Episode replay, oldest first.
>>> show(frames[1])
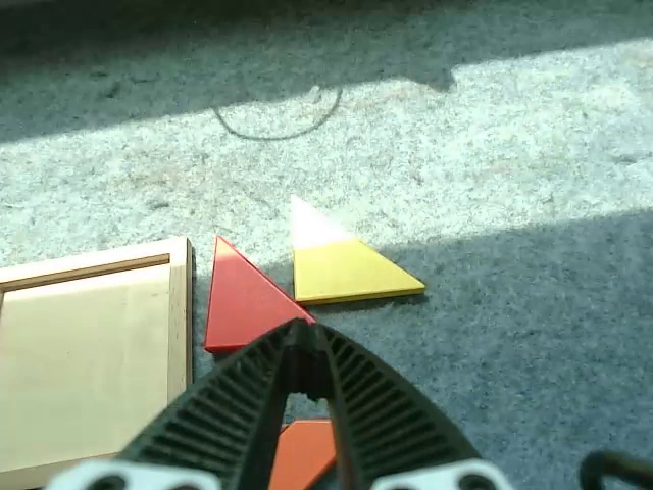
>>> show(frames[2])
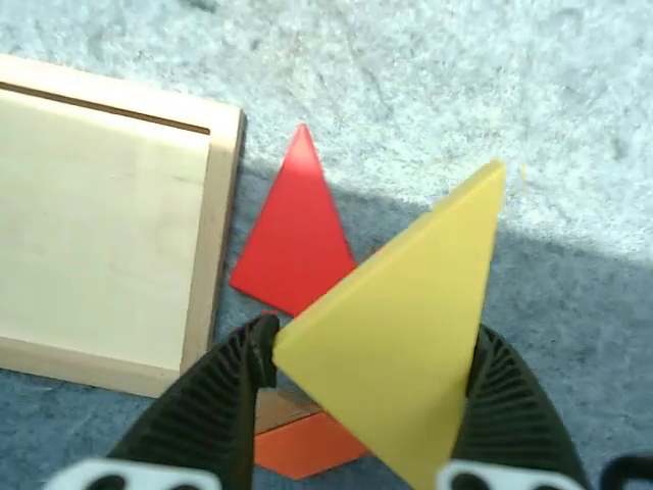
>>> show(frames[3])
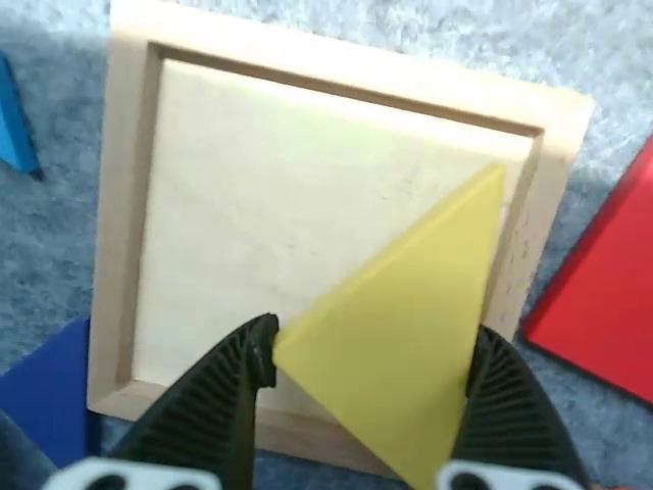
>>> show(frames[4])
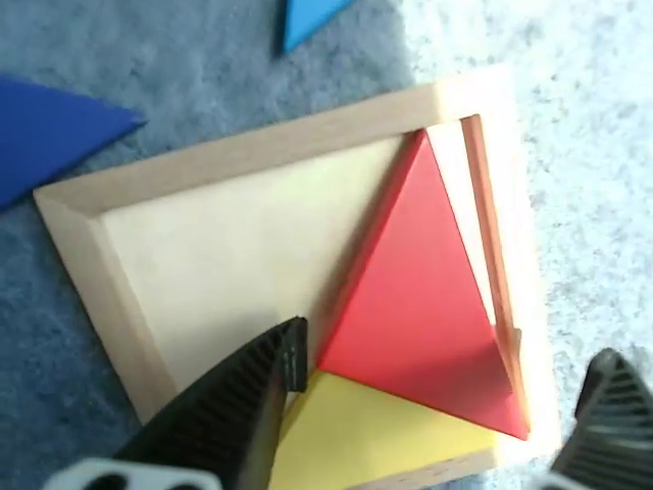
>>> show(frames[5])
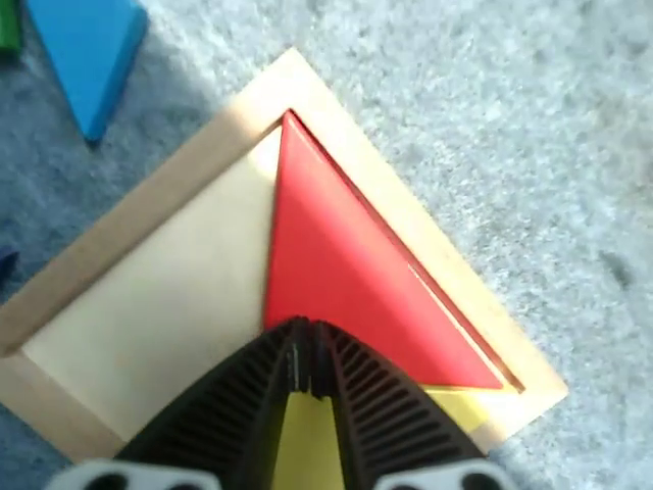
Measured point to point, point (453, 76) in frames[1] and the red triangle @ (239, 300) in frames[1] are 0.206 meters apart.
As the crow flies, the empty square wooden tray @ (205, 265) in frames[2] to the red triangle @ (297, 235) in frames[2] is 0.037 meters.
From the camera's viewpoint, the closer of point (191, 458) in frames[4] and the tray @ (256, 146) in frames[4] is point (191, 458) in frames[4].
